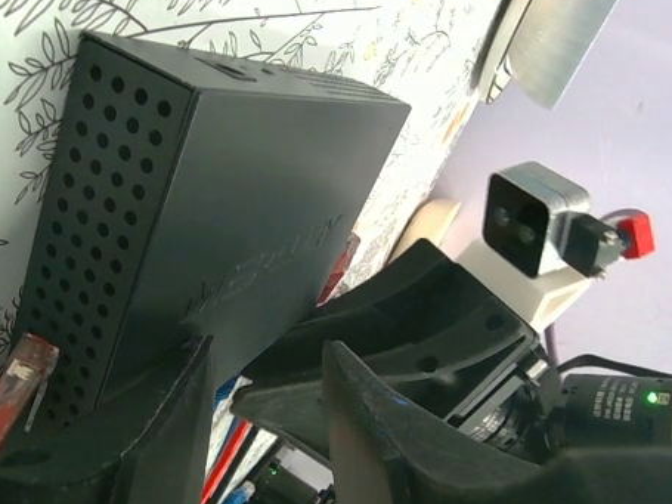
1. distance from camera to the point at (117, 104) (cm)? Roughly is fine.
9 cm
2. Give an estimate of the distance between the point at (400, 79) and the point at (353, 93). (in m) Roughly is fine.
0.13 m
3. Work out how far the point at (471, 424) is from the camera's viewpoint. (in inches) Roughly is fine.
10 in
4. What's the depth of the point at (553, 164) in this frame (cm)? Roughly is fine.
68 cm
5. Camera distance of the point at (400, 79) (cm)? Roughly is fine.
30 cm
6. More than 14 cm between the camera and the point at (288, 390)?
yes
